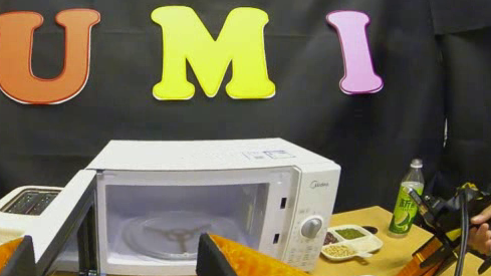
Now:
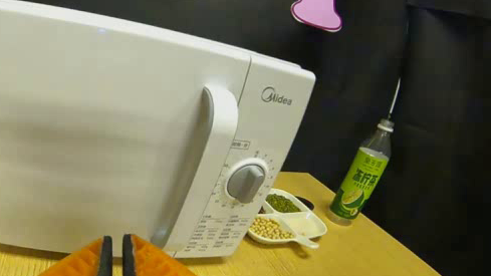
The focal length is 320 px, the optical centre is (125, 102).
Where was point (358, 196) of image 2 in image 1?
[405, 216]
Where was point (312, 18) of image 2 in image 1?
[358, 87]
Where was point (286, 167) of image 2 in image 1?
[364, 205]
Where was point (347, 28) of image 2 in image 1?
[388, 82]
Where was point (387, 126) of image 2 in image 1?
[416, 164]
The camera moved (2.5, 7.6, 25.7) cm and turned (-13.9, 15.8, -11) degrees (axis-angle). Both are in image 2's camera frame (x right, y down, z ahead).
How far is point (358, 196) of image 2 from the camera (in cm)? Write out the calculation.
Match in image 1: (405, 216)
Lens distortion: too large to triangulate
Depth ~ 38.9 cm
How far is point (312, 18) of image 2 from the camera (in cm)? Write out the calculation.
Match in image 1: (358, 87)
Lens distortion: too large to triangulate
Depth ~ 65.2 cm
